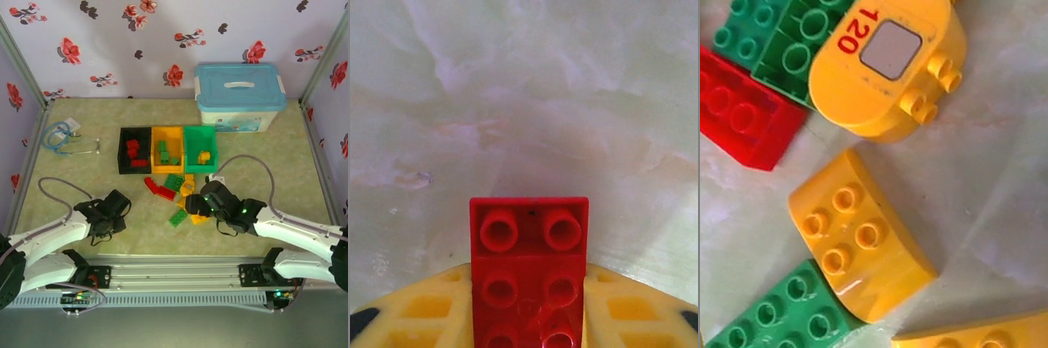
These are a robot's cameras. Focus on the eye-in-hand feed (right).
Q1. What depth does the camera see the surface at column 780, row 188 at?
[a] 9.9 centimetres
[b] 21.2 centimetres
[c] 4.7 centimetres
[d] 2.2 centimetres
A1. [b]

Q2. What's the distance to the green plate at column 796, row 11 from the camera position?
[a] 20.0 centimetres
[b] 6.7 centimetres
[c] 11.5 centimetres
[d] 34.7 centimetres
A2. [a]

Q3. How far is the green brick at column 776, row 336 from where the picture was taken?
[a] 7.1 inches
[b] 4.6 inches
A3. [a]

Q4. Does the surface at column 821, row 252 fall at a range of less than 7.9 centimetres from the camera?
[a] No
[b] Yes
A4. [a]

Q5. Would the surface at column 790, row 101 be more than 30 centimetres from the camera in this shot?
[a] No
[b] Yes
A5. [a]

